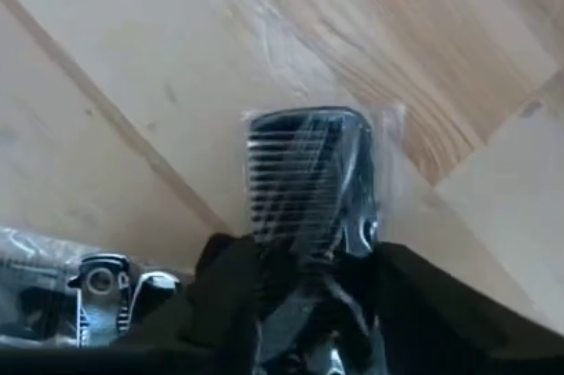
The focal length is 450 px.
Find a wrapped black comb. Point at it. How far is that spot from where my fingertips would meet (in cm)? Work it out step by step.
Where the fingertips would meet: at (317, 256), depth ≈ 10.9 cm
Wrapped black comb: at (306, 192), depth ≈ 9.1 cm
Forward = object depth - fingertip depth = 9.1 - 10.9 = -1.8 cm
Right of the fingertips ≈ -0.4 cm
Down from the fingertips ≈ -1.6 cm
Straight-line distance = sqrt(forward^2 + right^2 + down^2) = sqrt((-1.8)^2 + (-0.4)^2 + (-1.6)^2) = 2.4 cm
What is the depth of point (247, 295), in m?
0.079
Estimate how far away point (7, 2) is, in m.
0.083
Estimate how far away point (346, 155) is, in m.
0.091
